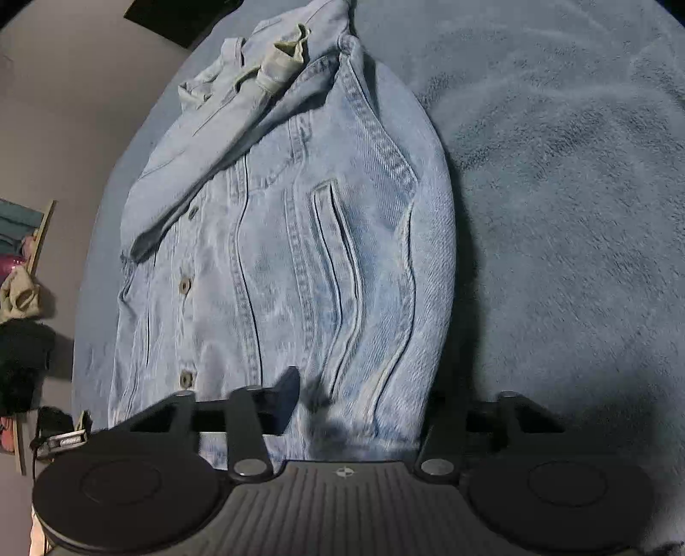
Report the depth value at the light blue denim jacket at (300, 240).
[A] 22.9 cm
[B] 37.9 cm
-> A
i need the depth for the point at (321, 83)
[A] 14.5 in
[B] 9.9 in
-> B
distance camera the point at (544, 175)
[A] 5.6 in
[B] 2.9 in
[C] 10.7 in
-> A
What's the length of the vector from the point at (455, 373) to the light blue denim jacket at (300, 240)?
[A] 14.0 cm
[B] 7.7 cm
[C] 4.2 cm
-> A
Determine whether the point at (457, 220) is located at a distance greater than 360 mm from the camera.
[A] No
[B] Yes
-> A
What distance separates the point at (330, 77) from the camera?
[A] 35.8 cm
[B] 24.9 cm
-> B
